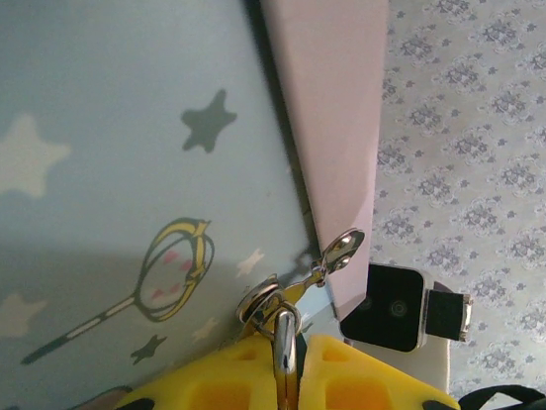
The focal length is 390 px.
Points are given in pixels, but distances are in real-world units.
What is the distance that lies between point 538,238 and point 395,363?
0.55 m

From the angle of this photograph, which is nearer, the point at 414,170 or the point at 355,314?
the point at 355,314

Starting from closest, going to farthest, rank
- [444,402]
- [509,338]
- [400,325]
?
[444,402] → [400,325] → [509,338]

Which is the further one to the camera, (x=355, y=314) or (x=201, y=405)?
(x=355, y=314)

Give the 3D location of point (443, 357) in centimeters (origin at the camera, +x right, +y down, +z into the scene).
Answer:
(8.5, 7.6, 18.8)

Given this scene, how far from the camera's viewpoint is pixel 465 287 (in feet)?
2.02

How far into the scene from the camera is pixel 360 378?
70 mm

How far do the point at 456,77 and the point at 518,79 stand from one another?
3.80 inches

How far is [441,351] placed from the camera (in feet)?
0.62

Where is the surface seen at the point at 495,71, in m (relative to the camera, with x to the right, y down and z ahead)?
(0.360, -0.216, 0.620)

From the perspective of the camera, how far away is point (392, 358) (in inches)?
7.66

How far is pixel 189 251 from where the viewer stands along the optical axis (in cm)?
6.9

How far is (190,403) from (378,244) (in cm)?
60.7

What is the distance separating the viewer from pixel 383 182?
0.64m

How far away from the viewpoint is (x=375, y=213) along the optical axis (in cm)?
64.3

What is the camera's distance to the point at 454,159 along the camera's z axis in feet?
2.05

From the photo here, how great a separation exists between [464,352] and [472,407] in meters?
0.45
